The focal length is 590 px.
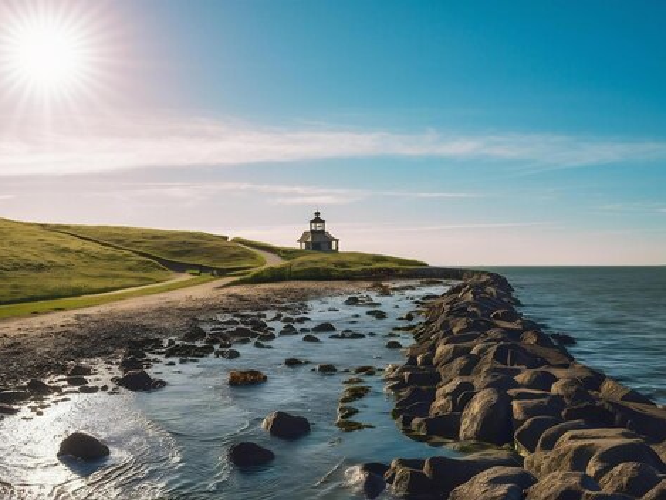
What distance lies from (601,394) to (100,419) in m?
13.3

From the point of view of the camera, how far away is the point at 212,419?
16070 mm

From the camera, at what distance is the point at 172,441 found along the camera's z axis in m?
14.2

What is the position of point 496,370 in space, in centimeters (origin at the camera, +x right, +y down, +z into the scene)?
(467, 344, 1714)

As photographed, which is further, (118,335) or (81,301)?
(81,301)

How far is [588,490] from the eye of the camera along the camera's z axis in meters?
8.88

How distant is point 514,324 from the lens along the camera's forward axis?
29.1 m

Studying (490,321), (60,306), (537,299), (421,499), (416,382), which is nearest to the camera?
(421,499)

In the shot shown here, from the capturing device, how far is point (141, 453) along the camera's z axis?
43.6 ft

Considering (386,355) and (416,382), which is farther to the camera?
(386,355)

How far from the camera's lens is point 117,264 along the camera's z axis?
74.7 m

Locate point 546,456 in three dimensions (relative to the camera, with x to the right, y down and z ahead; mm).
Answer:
(4042, 3928, 11382)

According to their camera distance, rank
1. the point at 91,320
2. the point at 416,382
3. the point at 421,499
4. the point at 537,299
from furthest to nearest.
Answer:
1. the point at 537,299
2. the point at 91,320
3. the point at 416,382
4. the point at 421,499

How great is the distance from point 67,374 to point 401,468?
14.6 meters

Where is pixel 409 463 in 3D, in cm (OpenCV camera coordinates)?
(150, 418, 1164)

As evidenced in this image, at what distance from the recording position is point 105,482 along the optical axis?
37.8ft

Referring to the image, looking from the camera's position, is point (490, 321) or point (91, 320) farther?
point (91, 320)

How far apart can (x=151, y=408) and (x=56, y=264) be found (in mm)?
55470

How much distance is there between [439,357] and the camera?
2180 centimetres

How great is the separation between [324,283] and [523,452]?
6111 cm

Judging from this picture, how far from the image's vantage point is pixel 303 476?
1189 cm

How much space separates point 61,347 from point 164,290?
1221 inches

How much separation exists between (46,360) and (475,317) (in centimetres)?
1963
